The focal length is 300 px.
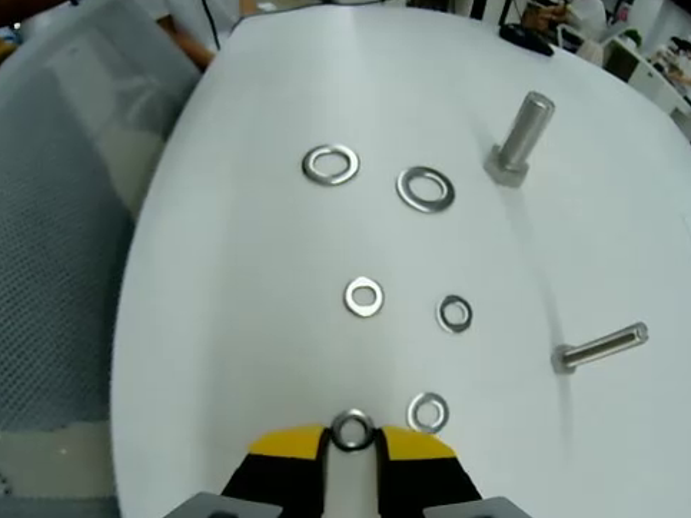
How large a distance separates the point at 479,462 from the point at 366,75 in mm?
298

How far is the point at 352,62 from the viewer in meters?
0.257

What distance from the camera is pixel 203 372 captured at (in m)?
0.124

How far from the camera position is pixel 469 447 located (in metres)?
0.109

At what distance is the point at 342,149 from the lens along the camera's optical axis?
7.47 inches

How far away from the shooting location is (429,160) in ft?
0.614

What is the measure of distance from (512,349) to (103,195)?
0.263 m

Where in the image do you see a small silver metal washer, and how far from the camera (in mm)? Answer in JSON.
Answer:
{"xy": [352, 431], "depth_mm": 114}

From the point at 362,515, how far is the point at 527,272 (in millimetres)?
151

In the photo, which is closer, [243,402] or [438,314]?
[243,402]

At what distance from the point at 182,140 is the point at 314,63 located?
0.487 feet

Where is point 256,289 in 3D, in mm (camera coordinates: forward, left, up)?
(144, 43, -15)

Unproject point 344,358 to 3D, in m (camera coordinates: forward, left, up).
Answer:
(0.129, 0.001, -0.044)

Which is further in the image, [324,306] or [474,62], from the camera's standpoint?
[474,62]

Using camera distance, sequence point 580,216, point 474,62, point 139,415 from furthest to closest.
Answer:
point 474,62 → point 580,216 → point 139,415

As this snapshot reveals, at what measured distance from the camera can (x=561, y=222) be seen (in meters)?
0.170

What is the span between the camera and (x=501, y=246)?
0.158 meters

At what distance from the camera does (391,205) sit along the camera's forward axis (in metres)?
0.169
